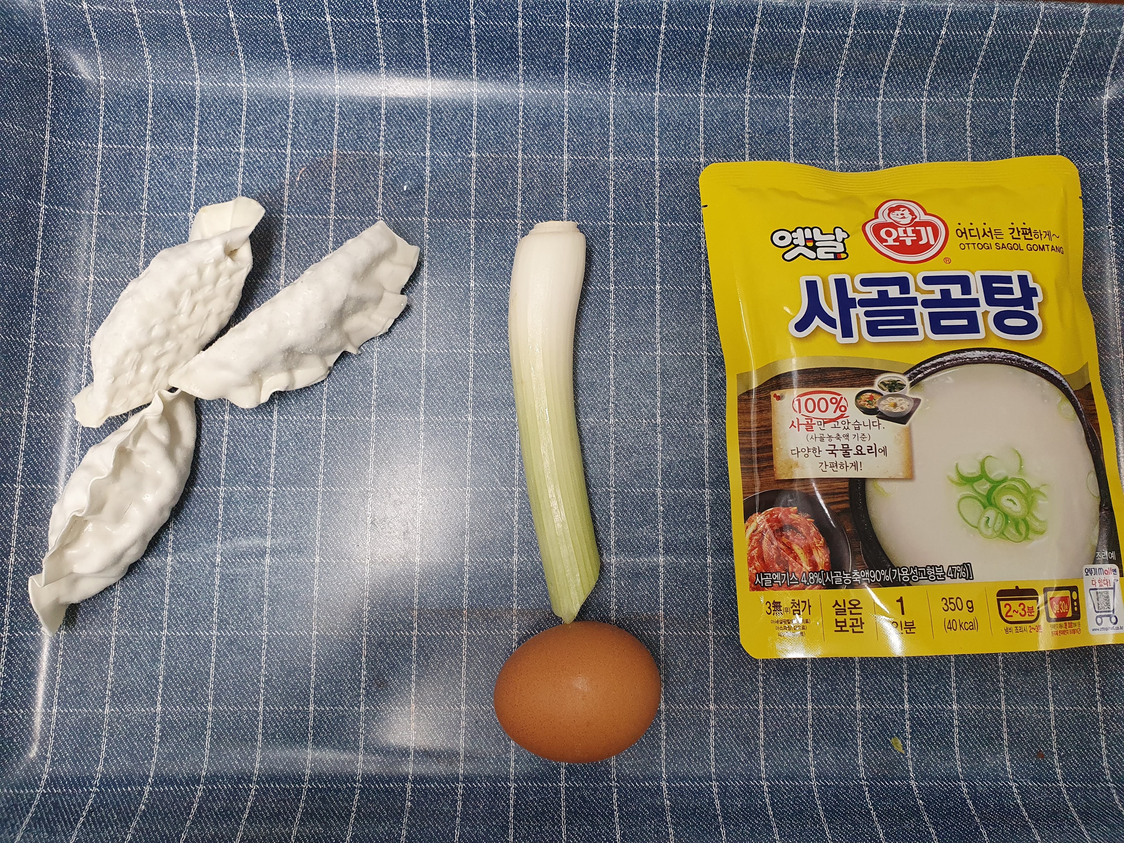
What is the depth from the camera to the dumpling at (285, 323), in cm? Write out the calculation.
Edges: (217, 398), (416, 246)
True span across the view ≈ 9.0 cm
Span in the image = √((416 - 217)² + (398 - 246)²) = 250 px
Focal length ≈ 840 px
Distance = focal length · true span / span in the image = 840 · 9.0 / 250 = 30.2 cm
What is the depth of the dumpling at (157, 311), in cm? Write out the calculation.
Edges: (264, 210), (76, 413)
True span across the view ≈ 9.9 cm
Span in the image = √((264 - 76)² + (413 - 210)²) = 277 px
Distance = focal length · true span / span in the image = 840 · 9.9 / 277 = 30.0 cm
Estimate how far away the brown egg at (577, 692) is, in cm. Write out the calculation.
Edges: (493, 692), (661, 692)
True span across the view ≈ 5.6 cm
Span in the image = 661 - 493 = 168 px
Distance = focal length · true span / span in the image = 840 · 5.6 / 168 = 28.0 cm
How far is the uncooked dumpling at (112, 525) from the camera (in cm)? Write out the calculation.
Edges: (190, 395), (40, 618)
True span across the view ≈ 9.3 cm
Span in the image = √((190 - 40)² + (618 - 395)²) = 269 px
Distance = focal length · true span / span in the image = 840 · 9.3 / 269 = 29.0 cm
